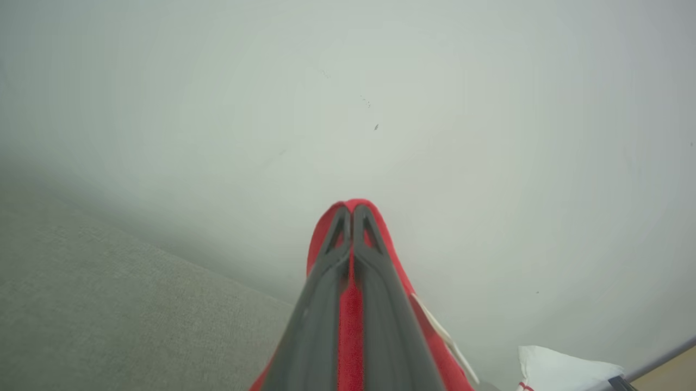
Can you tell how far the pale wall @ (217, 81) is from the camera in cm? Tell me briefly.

32.3 centimetres, roughly.

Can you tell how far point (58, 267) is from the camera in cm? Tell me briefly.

22.0 centimetres, roughly.

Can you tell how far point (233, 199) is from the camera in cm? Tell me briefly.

39.4 centimetres, roughly.

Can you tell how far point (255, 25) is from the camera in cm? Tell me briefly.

30.3 centimetres, roughly.

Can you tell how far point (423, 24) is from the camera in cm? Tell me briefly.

32.7 centimetres, roughly.

